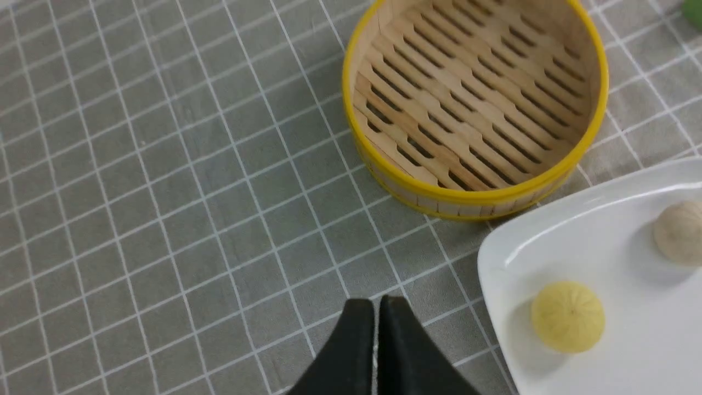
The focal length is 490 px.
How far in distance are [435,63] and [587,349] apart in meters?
0.296

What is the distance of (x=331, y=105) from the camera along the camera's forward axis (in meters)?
0.537

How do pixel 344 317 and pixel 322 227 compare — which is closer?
pixel 344 317

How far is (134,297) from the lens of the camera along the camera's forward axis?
498mm

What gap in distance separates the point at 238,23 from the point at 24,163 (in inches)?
11.56

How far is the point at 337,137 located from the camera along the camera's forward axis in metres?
0.523

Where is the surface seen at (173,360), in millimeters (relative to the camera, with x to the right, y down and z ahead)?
(-172, 149, 473)

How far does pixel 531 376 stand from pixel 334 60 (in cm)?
37.5

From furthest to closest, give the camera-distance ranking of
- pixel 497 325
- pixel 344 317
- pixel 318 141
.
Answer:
pixel 318 141
pixel 497 325
pixel 344 317

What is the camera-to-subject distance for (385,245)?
0.480 metres

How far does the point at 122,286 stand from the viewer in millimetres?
504

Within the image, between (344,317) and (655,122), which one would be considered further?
(655,122)

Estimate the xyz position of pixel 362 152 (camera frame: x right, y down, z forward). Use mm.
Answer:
(7, -47, 452)

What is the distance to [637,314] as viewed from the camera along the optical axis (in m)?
0.426

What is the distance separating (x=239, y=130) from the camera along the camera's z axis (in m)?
0.542

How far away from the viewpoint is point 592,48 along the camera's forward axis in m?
0.430

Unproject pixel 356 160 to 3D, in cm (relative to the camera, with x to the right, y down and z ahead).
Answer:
(0.2, -4.5, 51.2)

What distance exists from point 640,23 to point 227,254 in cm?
48.8

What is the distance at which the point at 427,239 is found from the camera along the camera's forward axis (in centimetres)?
47.6

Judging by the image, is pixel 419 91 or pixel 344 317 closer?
pixel 344 317

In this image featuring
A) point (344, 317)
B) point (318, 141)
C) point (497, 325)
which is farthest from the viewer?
point (318, 141)

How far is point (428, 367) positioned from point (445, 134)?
0.407 m

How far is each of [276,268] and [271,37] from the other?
0.888 ft
